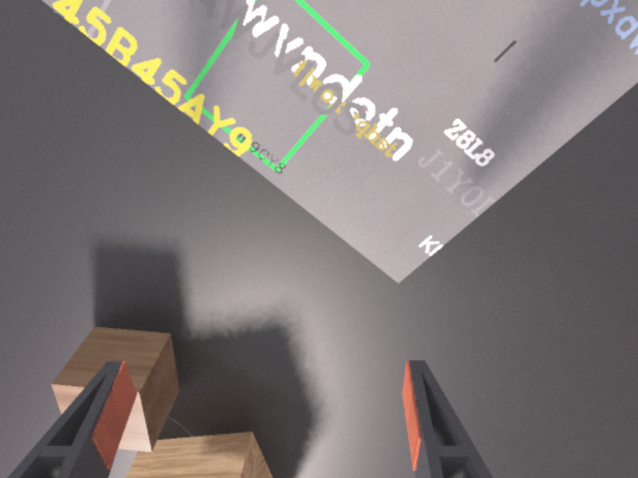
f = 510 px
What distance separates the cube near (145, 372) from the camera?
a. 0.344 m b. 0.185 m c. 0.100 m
b.
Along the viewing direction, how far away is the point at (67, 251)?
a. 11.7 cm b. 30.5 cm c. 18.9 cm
c.
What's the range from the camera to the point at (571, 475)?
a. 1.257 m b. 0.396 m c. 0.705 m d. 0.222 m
d.
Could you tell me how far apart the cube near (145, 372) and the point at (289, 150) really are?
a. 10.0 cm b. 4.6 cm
a.
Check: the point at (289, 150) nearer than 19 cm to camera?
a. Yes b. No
a.
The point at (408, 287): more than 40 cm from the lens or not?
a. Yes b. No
b.
